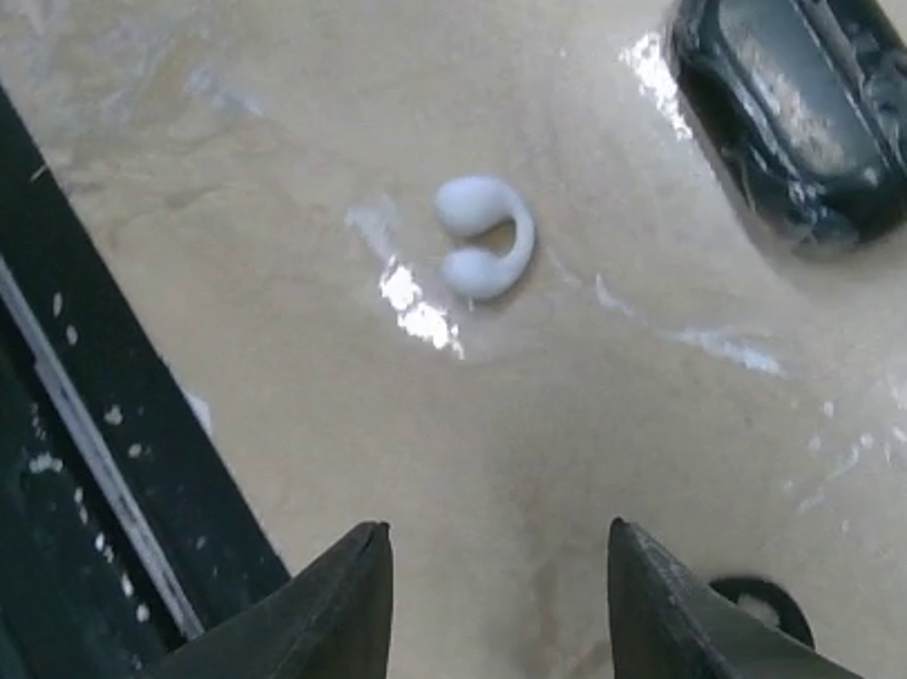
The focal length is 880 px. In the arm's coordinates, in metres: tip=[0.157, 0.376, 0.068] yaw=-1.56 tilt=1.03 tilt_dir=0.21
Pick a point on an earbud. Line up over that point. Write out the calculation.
Earbud: at (481, 199)
Spot straight below the gripper: (572, 542)
Error right in the picture ≈ -0.018 m
Error up in the picture ≈ 0.079 m
Picture right, in the arm's axes = (cos(yaw), sin(yaw)) = (cos(-1.56), sin(-1.56)) = (0.011, -1.000)
Picture up, in the arm's axes = (-sin(yaw), cos(yaw)) = (1.000, 0.011)
Move = error right * picture right + error up * picture up = -0.018 * (0.011, -1.000) + 0.079 * (1.000, 0.011) = (0.079, 0.019) m
New position = tip + move = (0.157, 0.376) + (0.079, 0.019) = (0.236, 0.395) m
Length of the move = sqrt(0.079^2 + 0.019^2) = 0.081 m
Lined up before moving (within 0.02 m)? 0.081 >= 0.02, so no
